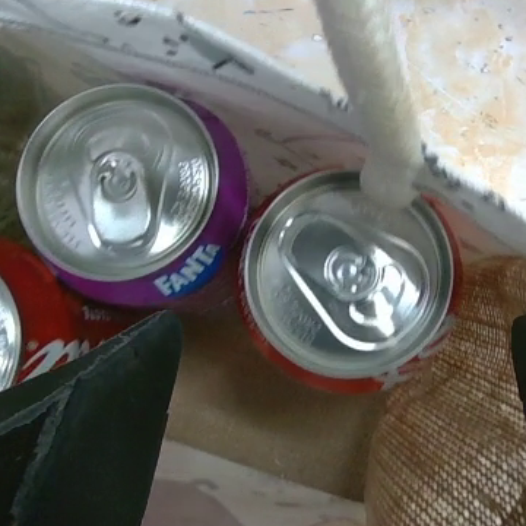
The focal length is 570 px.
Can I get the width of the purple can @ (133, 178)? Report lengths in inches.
2.4

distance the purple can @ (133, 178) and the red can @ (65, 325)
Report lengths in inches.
1.8

